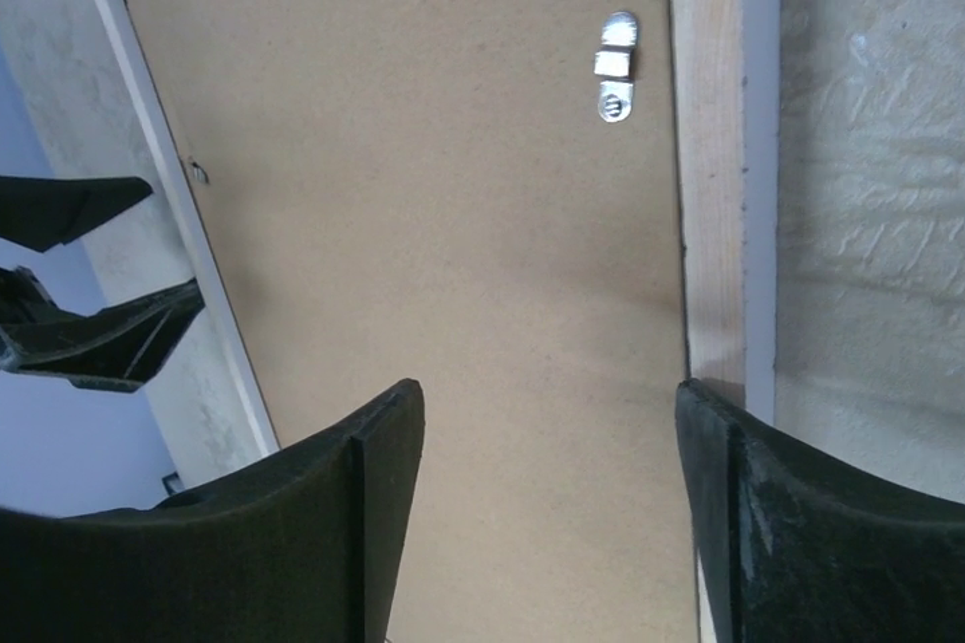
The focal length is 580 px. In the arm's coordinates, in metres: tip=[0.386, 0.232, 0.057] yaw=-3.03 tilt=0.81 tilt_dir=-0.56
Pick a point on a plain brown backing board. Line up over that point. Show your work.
Plain brown backing board: pixel (440, 217)
Where the gripper would land: (636, 338)
Offset right in the image ≈ -0.085 m
Offset up in the image ≈ 0.025 m
Image right, in the arm's axes = (cos(yaw), sin(yaw)) = (cos(-3.03), sin(-3.03)) = (-0.994, -0.111)
Image up, in the arm's axes = (-sin(yaw), cos(yaw)) = (0.111, -0.994)
Move = offset right × image right + offset up × image up = -0.085 × (-0.994, -0.111) + 0.025 × (0.111, -0.994) = (0.087, -0.015) m
Goal = tip + move = (0.386, 0.232) + (0.087, -0.015) = (0.473, 0.217) m
Distance to move = √(0.087² + (-0.015)²) = 0.088 m
Lined up to begin with (within 0.02 m)? 0.088 ≥ 0.02, so no
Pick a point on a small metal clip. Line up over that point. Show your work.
Small metal clip: pixel (618, 32)
Where the gripper would land: (636, 338)
Offset right in the image ≈ -0.008 m
Offset up in the image ≈ 0.083 m
Image right, in the arm's axes = (cos(yaw), sin(yaw)) = (cos(-3.03), sin(-3.03)) = (-0.994, -0.111)
Image up, in the arm's axes = (-sin(yaw), cos(yaw)) = (0.111, -0.994)
Move = offset right × image right + offset up × image up = -0.008 × (-0.994, -0.111) + 0.083 × (0.111, -0.994) = (0.017, -0.082) m
Goal = tip + move = (0.386, 0.232) + (0.017, -0.082) = (0.403, 0.150) m
Distance to move = √(0.017² + (-0.082)²) = 0.084 m
Lined up to begin with (within 0.02 m)? 0.084 ≥ 0.02, so no
